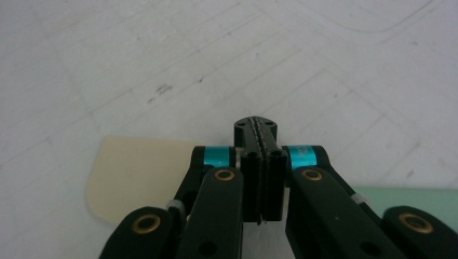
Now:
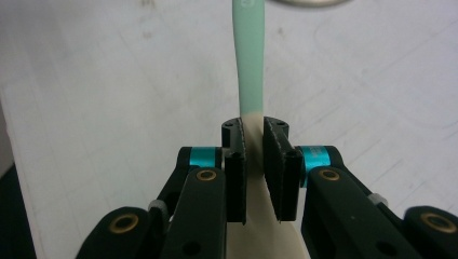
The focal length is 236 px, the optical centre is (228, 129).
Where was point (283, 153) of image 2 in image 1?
on the gripper
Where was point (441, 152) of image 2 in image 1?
[377, 56]
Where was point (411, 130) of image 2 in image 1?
[342, 34]
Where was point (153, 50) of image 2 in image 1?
out of view
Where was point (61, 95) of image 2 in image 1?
out of view
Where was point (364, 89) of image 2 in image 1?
out of view
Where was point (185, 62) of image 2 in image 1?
out of view
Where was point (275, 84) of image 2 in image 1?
out of view
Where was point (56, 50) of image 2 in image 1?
out of view
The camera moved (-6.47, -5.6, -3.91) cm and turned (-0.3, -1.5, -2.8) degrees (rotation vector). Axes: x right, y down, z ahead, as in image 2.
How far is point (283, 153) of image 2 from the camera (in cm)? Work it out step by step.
In image 1: it moves with the camera, so can't triangulate
Estimated depth ≈ 7.6 cm
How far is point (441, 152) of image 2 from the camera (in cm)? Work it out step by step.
In image 1: (377, 56)
Lens distortion: small
With the camera's turn undone = (377, 56) rotated by (0.3, 1.5, 2.8) degrees = (390, 61)
Parallax in y = 61 - 152 = -91 px
Pixels from centre = 61 - 129 = -68 px
Depth = (focal length × move down - pixels from centre × move ahead) / parallax = (236 × (-5.6) - (-68) × (-3.91)) / (-91) = (-1321.6 - 265.88) / (-91) = -1587.48 / (-91) = 17.4 cm
